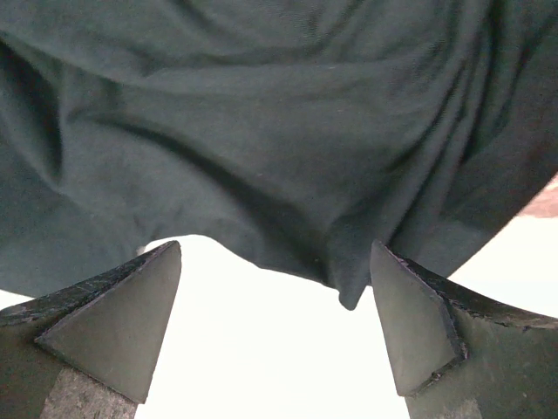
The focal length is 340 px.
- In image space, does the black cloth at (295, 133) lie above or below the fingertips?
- above
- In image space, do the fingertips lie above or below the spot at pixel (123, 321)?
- above
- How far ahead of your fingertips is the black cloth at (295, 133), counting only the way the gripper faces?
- 2.5 in
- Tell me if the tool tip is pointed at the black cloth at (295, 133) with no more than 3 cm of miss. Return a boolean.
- true
